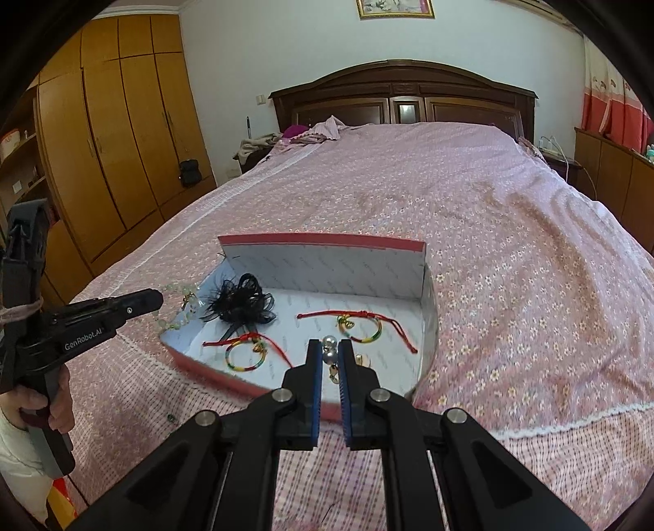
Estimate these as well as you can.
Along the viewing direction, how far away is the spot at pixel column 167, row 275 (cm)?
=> 43.3 centimetres
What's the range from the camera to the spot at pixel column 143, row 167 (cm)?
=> 146.3 centimetres
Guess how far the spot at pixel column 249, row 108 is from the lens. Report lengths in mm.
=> 1745 millimetres
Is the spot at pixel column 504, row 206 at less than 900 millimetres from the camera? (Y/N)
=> Y
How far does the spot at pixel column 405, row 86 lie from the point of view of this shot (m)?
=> 1.321 metres
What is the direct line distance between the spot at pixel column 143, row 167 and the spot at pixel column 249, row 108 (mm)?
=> 1040 millimetres
